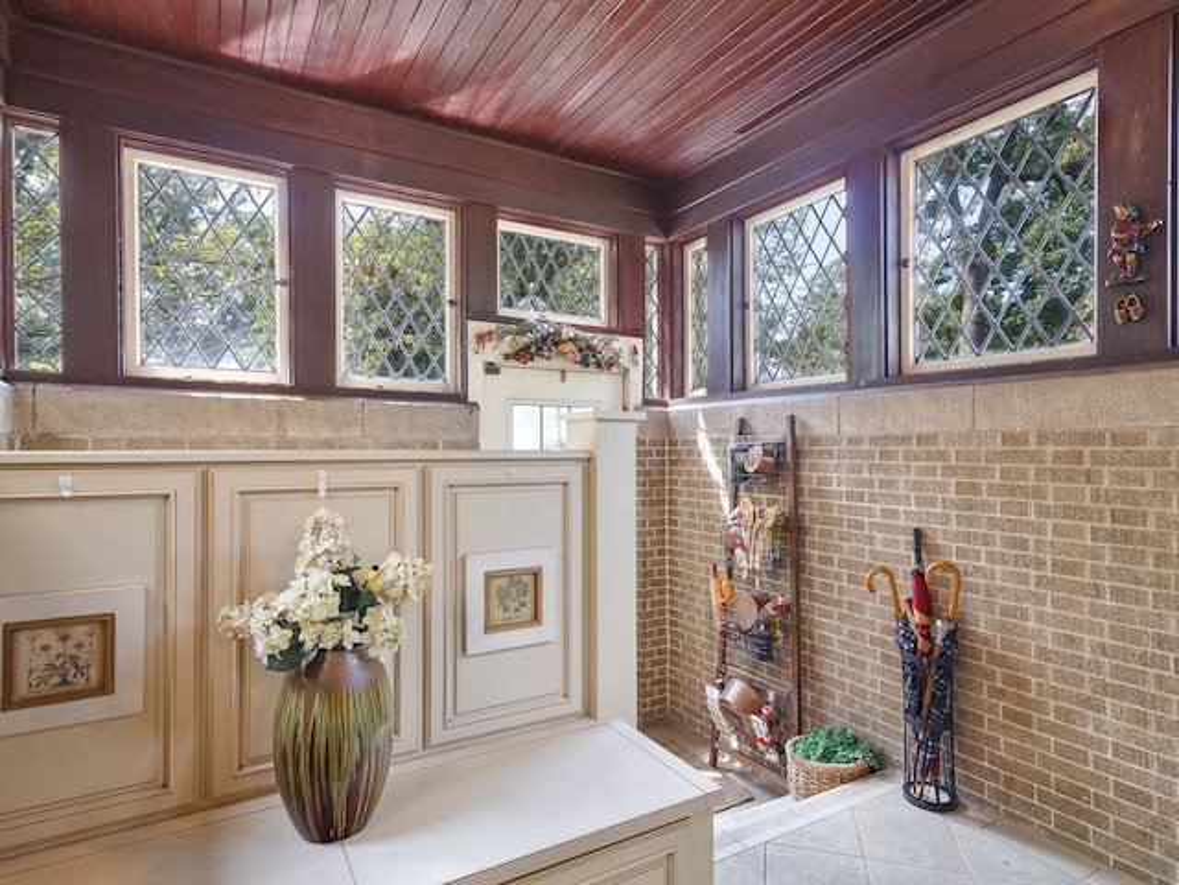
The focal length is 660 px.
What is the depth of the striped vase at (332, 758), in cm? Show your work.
Edges: (332, 649), (332, 843)
True size ≈ 37.2 cm
Size in the image = 843 − 649 = 194 px
Depth = focal length × true size / size in the image = 660 × 37.2 / 194 = 126.6 cm
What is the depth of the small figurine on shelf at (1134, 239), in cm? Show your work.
Edges: (1135, 205), (1125, 283)
True size ≈ 25.3 cm
Size in the image = √((1135 − 1125)² + (283 − 205)²) = 79 px
Depth = focal length × true size / size in the image = 660 × 25.3 / 79 = 211.4 cm
